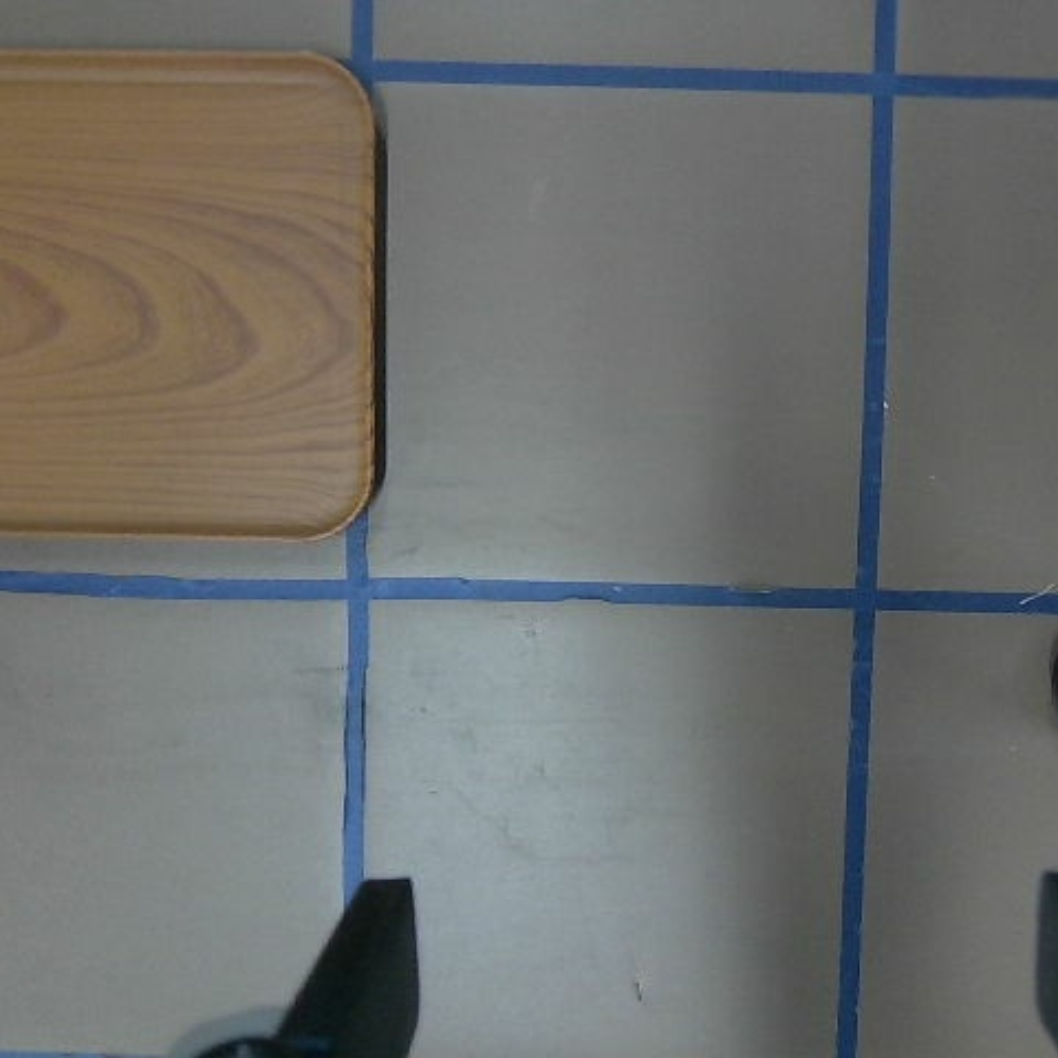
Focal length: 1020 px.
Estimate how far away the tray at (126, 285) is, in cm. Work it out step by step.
True size ≈ 22.1 cm
Edge pixels: (156, 54), (156, 534)
Size in pixels = 534 − 54 = 480 px
Distance from the camera = focal length × true size ÷ size in pixels = 1020 × 22.1 ÷ 480 = 47.0 cm
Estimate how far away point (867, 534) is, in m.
0.484
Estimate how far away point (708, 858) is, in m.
0.493
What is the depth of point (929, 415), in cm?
48.1
